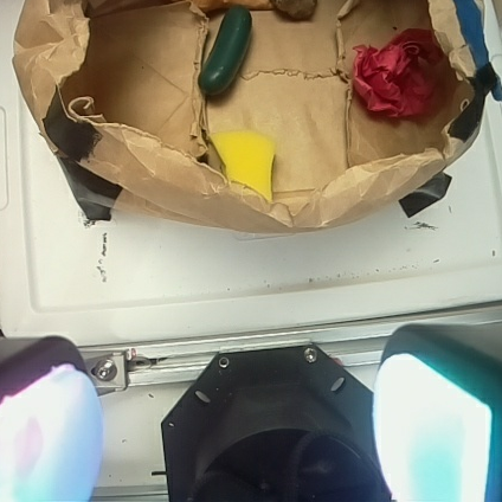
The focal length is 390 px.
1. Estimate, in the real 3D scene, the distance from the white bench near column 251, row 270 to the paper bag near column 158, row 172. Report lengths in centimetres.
13.8 centimetres
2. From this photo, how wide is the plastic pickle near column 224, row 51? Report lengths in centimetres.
2.4 centimetres
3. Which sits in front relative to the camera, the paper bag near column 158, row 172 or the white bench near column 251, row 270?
the paper bag
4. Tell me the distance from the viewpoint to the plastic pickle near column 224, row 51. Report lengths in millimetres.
272 millimetres
